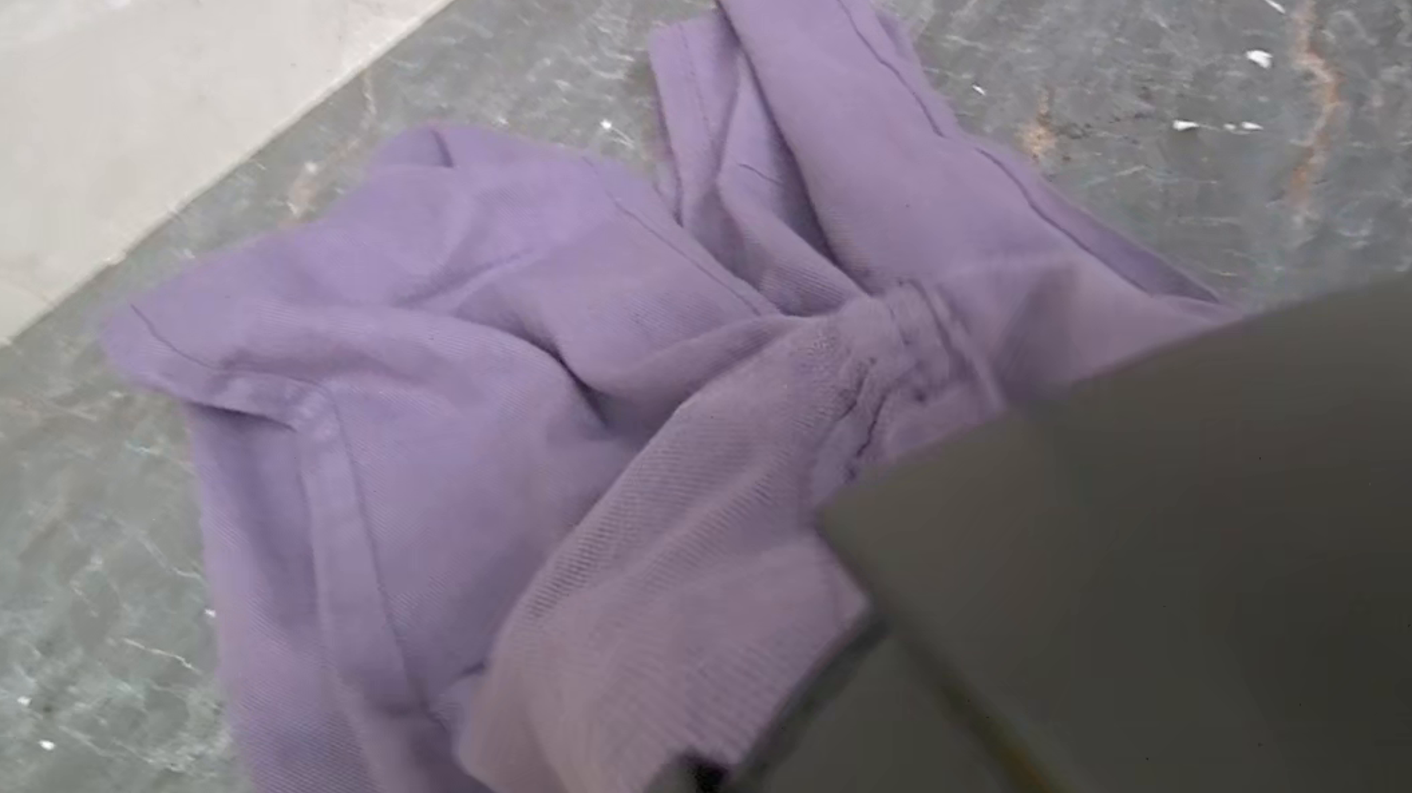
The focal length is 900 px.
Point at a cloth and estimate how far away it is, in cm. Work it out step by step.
Position in the image: (536, 391)
Edges: (255, 781), (922, 74)
Apparent size = √((922 - 255)² + (781 - 74)²) = 972 px
True size ≈ 35.2 cm
Distance = focal length · true size / apparent size = 900 · 35.2 / 972 = 32.6 cm
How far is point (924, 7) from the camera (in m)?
0.431
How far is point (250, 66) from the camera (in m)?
0.478
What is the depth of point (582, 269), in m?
0.353
